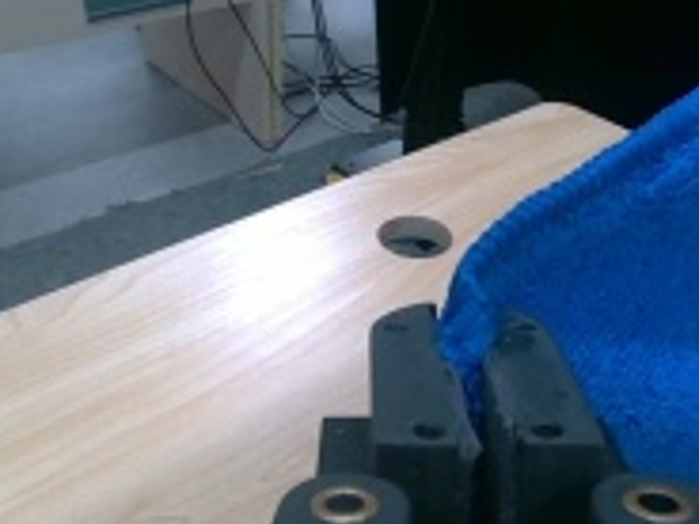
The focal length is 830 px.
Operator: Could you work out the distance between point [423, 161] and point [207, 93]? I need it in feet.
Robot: Around 4.7 feet.
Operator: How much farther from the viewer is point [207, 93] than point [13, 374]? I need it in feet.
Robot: Around 5.1 feet.
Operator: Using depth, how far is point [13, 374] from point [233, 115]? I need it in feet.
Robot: Around 5.1 feet.
